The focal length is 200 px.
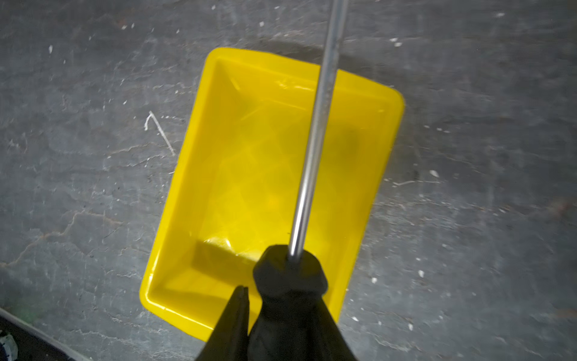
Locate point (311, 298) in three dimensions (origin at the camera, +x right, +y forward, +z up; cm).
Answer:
(1.2, 8.1, -4.4)

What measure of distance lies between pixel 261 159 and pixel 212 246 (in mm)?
121

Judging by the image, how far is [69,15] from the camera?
0.30 metres

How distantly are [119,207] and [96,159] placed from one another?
0.07 metres

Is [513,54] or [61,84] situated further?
[61,84]

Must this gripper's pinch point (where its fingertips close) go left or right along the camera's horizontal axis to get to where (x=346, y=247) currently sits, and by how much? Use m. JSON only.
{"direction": "right", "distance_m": 0.054}

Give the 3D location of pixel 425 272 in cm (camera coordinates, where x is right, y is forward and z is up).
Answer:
(16.3, 22.7, -9.6)

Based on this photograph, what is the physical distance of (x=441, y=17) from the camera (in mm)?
231

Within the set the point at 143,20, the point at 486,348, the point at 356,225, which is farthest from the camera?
the point at 143,20

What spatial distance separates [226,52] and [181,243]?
0.19 metres

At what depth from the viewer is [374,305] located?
23.3 centimetres

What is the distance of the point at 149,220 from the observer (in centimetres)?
27.7

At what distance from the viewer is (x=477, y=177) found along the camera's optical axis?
22.2 cm

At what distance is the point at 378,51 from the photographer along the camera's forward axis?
0.24 m

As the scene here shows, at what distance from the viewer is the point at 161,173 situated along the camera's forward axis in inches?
10.84

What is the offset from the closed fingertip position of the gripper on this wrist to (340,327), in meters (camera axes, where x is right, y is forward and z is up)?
(0.069, 0.143, -0.111)

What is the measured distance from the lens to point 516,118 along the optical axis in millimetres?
218

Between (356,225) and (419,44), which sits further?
(419,44)

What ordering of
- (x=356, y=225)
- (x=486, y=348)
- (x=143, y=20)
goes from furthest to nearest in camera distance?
1. (x=143, y=20)
2. (x=486, y=348)
3. (x=356, y=225)

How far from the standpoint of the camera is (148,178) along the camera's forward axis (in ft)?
0.91

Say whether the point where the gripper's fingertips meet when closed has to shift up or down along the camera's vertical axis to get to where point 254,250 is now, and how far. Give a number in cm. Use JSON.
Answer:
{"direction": "down", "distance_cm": 3.0}

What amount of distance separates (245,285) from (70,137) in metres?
0.33

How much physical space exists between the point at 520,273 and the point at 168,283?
37.5 cm

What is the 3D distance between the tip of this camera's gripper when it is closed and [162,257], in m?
0.15

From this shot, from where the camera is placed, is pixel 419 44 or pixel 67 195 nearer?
pixel 419 44

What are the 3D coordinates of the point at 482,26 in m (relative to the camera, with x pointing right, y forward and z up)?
(0.225, 0.225, 0.160)

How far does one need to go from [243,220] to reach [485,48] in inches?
13.04
